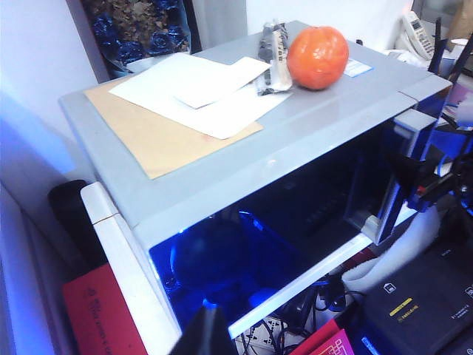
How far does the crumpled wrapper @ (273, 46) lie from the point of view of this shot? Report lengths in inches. 20.9in
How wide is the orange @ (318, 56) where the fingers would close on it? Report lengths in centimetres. 7.5cm
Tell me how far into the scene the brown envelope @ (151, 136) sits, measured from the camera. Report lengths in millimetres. 391mm
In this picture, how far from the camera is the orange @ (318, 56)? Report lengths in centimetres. 40.2cm
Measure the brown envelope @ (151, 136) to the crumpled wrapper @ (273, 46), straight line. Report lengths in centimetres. 26.2cm
